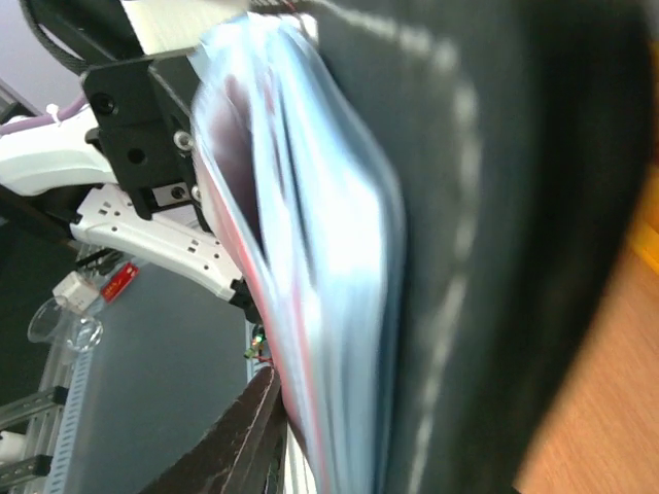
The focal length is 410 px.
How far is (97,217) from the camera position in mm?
443

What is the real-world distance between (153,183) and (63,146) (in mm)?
209

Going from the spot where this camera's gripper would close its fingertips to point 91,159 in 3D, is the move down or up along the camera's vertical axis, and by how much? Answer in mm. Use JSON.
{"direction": "up", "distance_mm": 101}

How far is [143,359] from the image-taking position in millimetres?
700

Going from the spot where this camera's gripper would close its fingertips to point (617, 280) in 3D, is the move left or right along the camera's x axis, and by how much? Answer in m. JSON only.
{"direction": "right", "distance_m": 0.333}

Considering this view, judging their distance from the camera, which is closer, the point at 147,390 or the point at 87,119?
the point at 87,119

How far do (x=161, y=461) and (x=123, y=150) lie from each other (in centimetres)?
56.6

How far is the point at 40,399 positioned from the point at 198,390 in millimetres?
340

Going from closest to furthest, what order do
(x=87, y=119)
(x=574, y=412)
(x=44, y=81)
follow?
(x=87, y=119), (x=574, y=412), (x=44, y=81)

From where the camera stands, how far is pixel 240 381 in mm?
593

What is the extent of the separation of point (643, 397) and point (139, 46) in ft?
1.679

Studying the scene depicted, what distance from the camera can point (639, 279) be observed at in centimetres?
45.0

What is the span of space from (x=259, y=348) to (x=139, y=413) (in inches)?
9.35

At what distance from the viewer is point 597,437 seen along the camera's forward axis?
390 millimetres

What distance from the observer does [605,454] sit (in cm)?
38.1

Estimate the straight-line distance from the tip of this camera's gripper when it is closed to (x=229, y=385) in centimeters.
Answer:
55.1

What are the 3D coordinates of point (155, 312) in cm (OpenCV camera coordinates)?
(-31.8, 12.8, 75.3)

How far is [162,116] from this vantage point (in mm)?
148

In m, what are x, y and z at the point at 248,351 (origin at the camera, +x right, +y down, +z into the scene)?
(-0.117, 0.161, 0.606)

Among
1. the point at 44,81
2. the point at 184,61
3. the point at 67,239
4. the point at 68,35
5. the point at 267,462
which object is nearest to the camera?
the point at 267,462

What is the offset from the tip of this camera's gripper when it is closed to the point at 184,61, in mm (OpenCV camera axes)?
(-48, -95, 39)

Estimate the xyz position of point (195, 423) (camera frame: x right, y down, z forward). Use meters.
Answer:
(-0.192, 0.262, 0.587)

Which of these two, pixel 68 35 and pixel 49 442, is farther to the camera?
pixel 49 442

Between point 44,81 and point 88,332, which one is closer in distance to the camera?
point 44,81

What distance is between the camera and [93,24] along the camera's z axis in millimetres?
194

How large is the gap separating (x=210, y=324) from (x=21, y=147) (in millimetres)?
405

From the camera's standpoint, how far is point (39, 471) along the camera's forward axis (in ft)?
2.115
